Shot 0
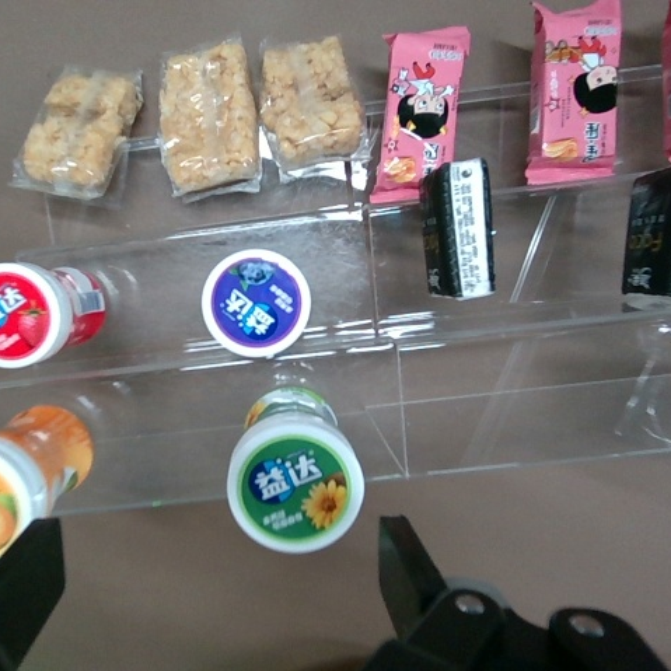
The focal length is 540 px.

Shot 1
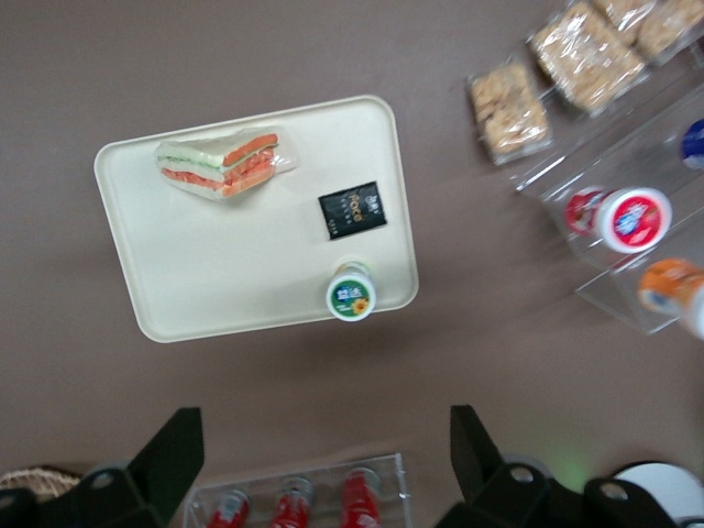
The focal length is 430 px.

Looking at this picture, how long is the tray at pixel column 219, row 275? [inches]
15

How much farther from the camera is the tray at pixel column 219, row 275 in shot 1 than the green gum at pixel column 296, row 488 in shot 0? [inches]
14

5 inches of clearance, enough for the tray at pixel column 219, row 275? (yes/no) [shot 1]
No

